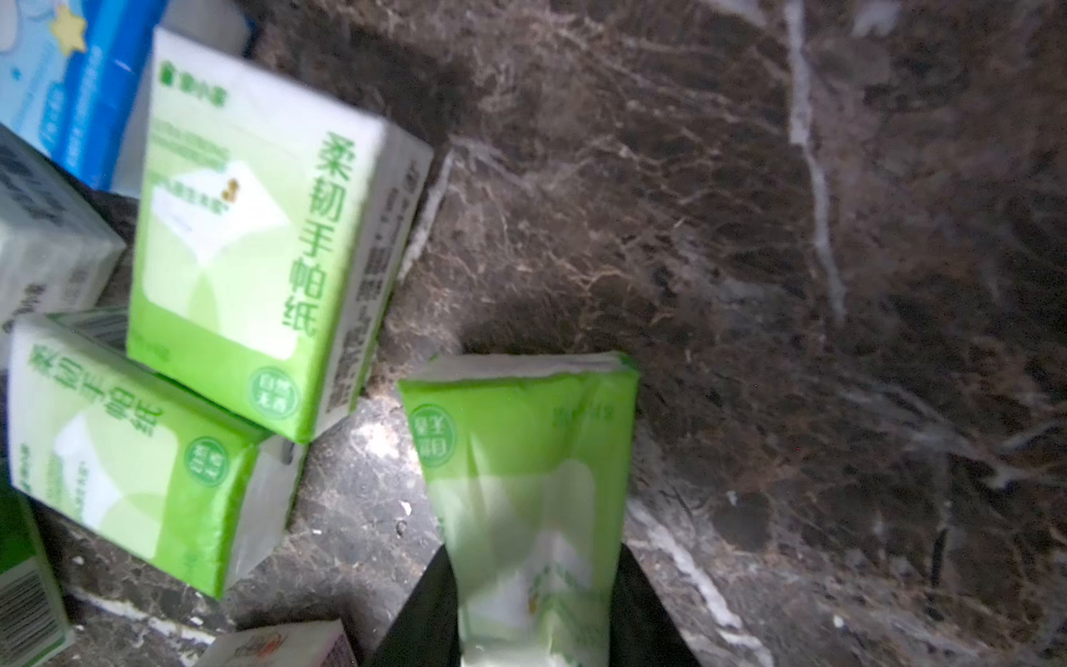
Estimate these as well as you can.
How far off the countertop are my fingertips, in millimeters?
Roughly 21mm.

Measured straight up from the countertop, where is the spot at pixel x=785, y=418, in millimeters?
Roughly 0mm.

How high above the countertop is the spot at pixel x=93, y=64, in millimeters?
Roughly 27mm.

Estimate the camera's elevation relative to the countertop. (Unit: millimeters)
Roughly 103mm.

